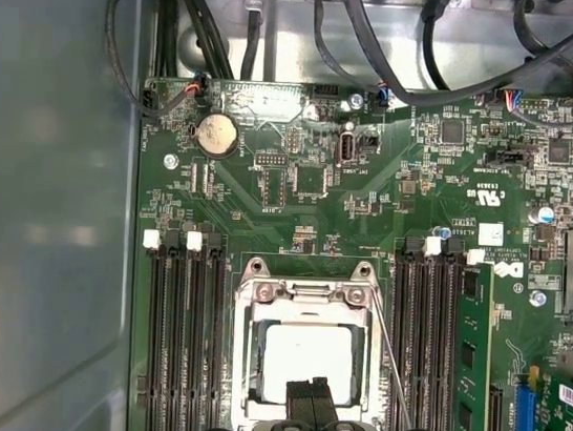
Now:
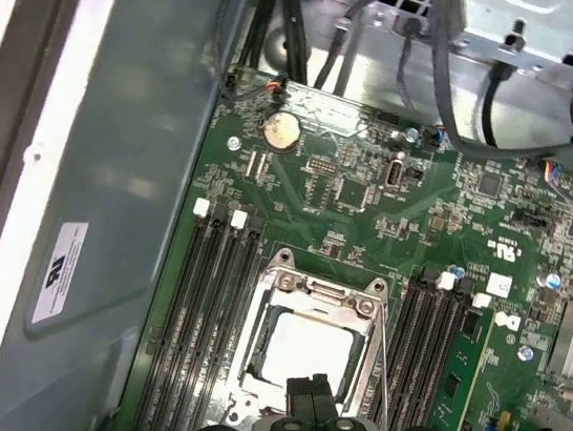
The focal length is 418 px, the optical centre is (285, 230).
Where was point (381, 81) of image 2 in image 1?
[311, 54]
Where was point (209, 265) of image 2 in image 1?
[179, 297]
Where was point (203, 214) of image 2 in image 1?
[155, 246]
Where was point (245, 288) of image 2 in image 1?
[223, 311]
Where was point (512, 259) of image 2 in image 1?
[497, 203]
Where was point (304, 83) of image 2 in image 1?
[230, 78]
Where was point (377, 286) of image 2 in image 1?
[362, 271]
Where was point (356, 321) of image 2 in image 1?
[349, 313]
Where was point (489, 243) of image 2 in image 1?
[469, 193]
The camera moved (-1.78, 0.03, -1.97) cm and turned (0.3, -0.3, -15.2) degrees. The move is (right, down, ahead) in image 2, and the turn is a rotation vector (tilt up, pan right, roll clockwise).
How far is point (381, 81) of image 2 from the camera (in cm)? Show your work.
Same point in image 1: (311, 54)
Lens distortion: small
With the camera's turn undone = (311, 54) rotated by (-0.3, 0.3, 15.2) degrees = (358, 70)
Parallax in x = 358 - 381 = -23 px
Pixels from centre = 358 - 285 = 73 px
Depth = (focal length × move right - pixels from centre × move ahead) / parallax = (418 × (-1.78) - 73 × (-1.97)) / (-23) = (-744.04 - (-143.81)) / (-23) = -600.23 / (-23) = 26.1 cm
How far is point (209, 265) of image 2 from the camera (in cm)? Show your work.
Same point in image 1: (179, 297)
Lens distortion: small
With the camera's turn undone = (179, 297) rotated by (-0.3, 0.3, 15.2) degrees = (167, 269)
Parallax in x = 167 - 209 = -42 px
Pixels from centre = 167 - 285 = -118 px
Depth = (focal length × move right - pixels from centre × move ahead) / parallax = (418 × (-1.78) - (-118) × (-1.97)) / (-42) = (-744.04 - 232.46) / (-42) = -976.5 / (-42) = 23.2 cm
